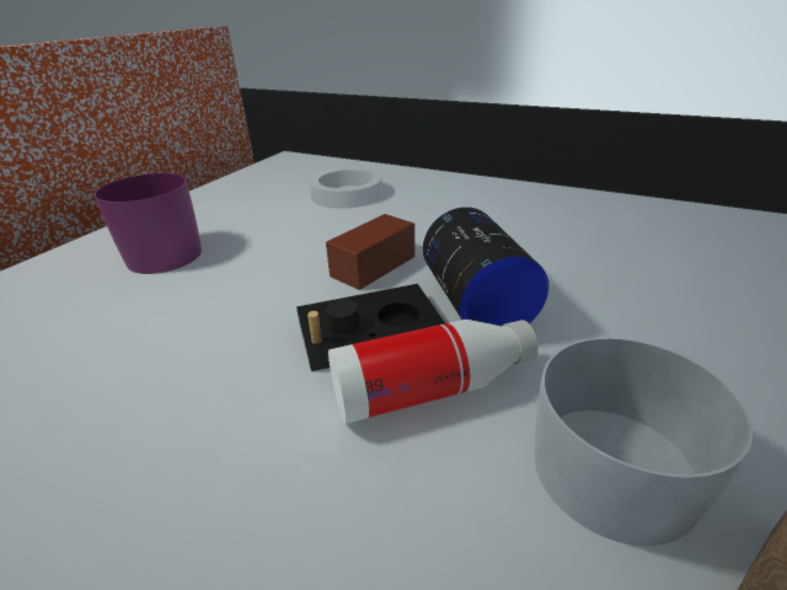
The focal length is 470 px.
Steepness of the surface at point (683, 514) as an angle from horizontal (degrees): 86
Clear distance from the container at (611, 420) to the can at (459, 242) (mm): 82
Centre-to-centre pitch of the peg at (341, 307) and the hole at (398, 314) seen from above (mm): 46
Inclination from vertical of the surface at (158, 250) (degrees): 4
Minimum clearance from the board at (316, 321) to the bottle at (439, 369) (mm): 23
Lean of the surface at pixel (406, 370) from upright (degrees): 42
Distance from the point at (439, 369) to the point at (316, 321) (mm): 104
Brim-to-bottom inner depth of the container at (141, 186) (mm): 78
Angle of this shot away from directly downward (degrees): 57
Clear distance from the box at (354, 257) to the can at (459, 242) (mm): 37
